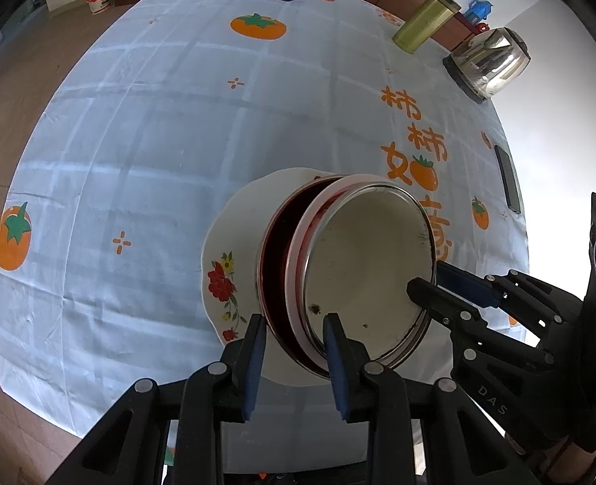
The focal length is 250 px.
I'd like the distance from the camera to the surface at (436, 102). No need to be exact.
366 mm
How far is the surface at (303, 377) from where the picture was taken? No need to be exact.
174 mm
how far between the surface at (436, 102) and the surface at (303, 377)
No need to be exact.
497 mm
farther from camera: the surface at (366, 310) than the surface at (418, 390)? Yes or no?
yes
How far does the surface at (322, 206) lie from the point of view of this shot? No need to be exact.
114 mm
